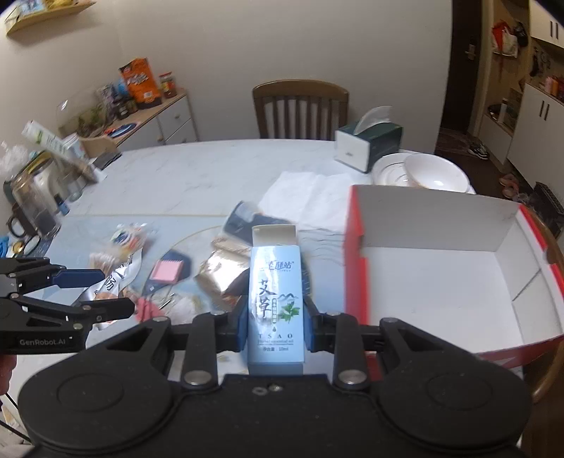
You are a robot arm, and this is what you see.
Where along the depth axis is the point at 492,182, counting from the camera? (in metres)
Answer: 1.696 metres from the camera.
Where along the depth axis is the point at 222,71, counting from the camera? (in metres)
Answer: 1.055 metres from the camera.
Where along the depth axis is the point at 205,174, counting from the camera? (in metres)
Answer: 0.560 metres from the camera.
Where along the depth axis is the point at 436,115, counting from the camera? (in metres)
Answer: 1.016 metres from the camera.
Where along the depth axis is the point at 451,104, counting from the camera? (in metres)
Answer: 2.118 metres from the camera.
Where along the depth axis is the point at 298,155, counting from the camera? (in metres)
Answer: 0.575 metres from the camera.
